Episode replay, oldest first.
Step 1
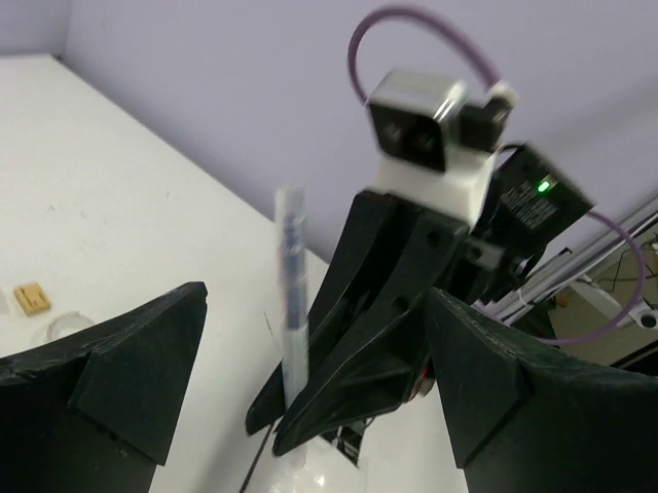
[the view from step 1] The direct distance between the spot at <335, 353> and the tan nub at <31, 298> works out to 40.9 cm.
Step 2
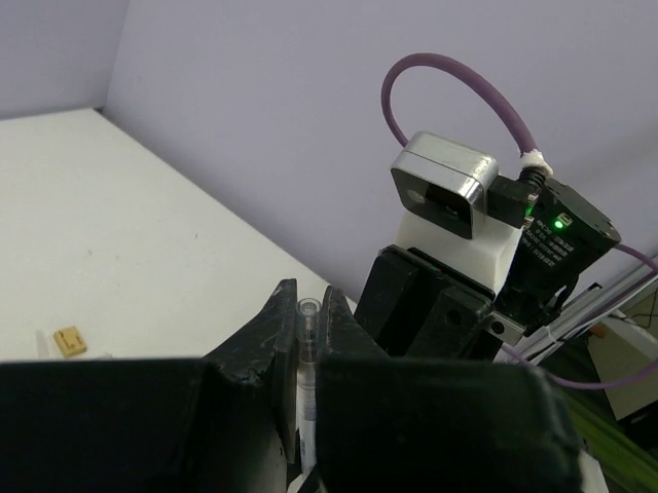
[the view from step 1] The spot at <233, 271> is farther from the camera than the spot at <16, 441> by 58.2 cm.
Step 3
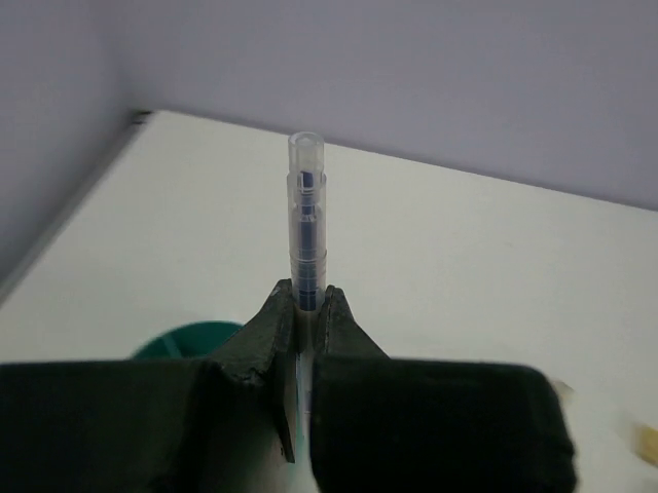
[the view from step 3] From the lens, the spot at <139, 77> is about 63.4 cm away.
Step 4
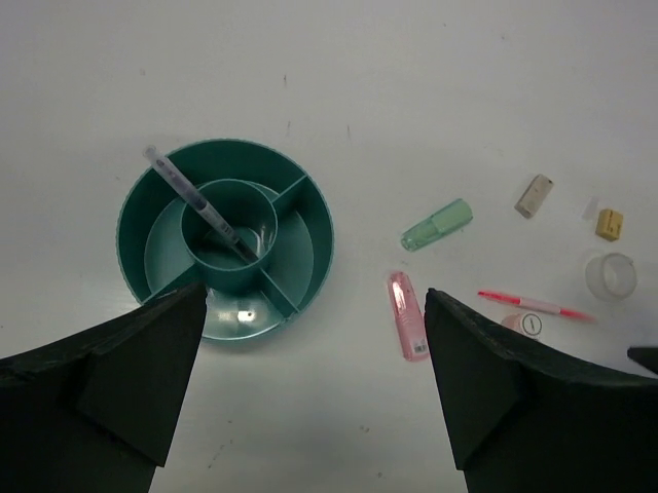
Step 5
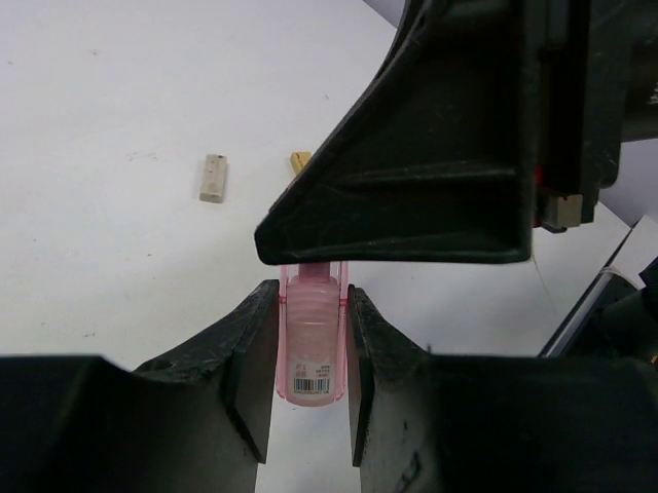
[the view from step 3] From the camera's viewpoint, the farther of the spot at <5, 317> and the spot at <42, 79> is the spot at <42, 79>.
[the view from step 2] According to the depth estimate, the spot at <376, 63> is 65.6 cm from the camera.
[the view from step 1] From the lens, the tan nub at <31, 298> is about 42.8 cm away.
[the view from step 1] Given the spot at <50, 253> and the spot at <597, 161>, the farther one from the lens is the spot at <597, 161>.
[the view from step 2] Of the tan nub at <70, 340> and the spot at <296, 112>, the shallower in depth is the tan nub at <70, 340>.
